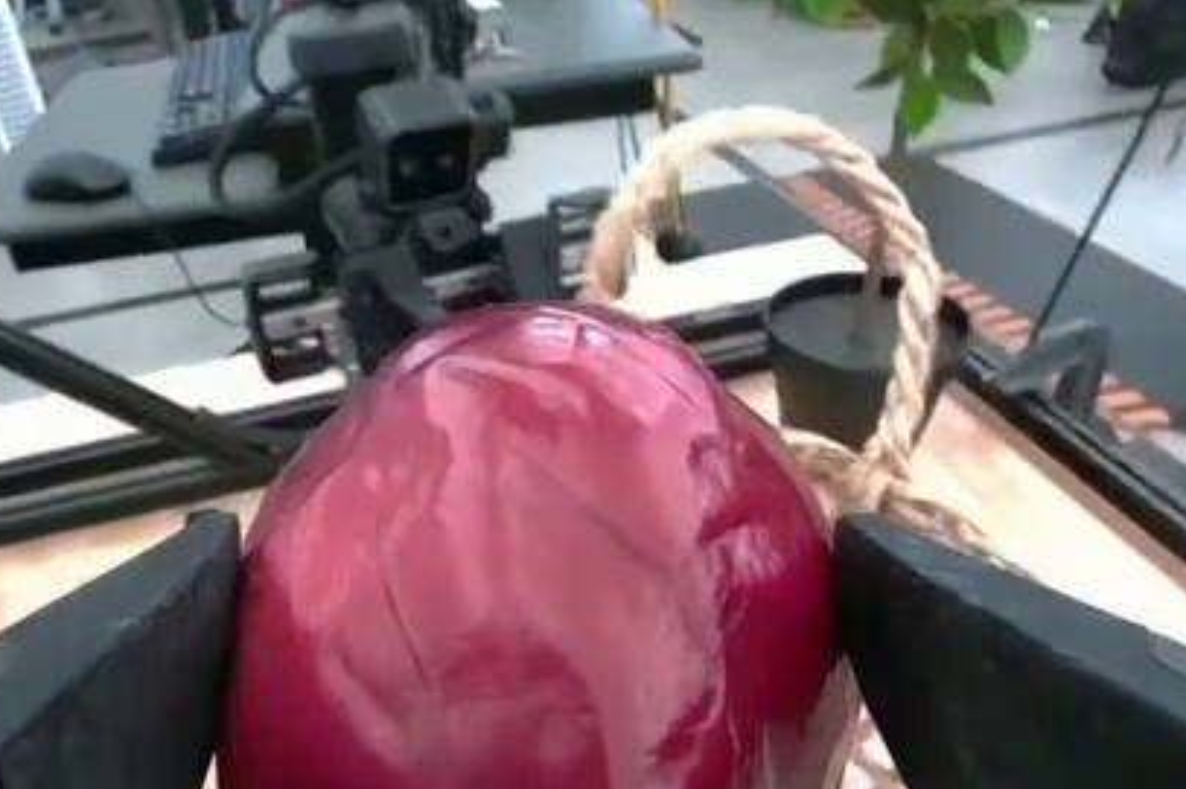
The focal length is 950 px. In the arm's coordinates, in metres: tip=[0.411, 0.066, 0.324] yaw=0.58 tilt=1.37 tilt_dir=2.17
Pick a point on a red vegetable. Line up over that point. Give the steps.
Red vegetable: pixel (528, 583)
Spot straight below the gripper: (557, 548)
Offset right in the image ~ -0.003 m
Offset up in the image ~ -0.022 m
Image right, in the arm's axes = (cos(yaw), sin(yaw)) = (cos(0.58), sin(0.58)) = (0.836, 0.548)
Image up, in the arm's axes = (-sin(yaw), cos(yaw)) = (-0.548, 0.836)
Move = offset right * image right + offset up * image up = -0.003 * (0.836, 0.548) + (-0.022) * (-0.548, 0.836) = (0.010, -0.020) m
Target = tip + move = (0.411, 0.066) + (0.010, -0.020) = (0.421, 0.046) m
Distance to move = sqrt(0.010**2 + (-0.020)**2) = 0.022 m
Lined up to begin with (within 0.02 m)? 0.022 >= 0.02, so no
